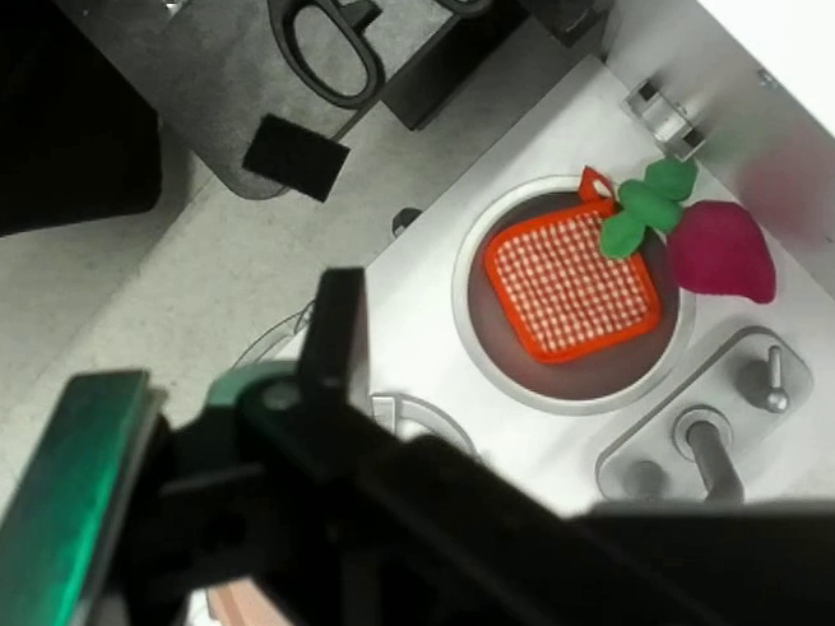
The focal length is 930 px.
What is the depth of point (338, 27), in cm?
38.2
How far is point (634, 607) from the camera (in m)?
0.073
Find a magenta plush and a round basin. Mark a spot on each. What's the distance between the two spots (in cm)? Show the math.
Magenta plush: at (720, 251), depth ≈ 59.1 cm
Round basin: at (581, 384), depth ≈ 63.5 cm
Difference across the image ≈ 12.4 cm
Depth difference = 63.5 - 59.1 = 4.4 cm
Total distance = √(difference across the image² + depth difference²) = √(12.4² + 4.4²) = 13.2 cm
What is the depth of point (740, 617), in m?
0.080
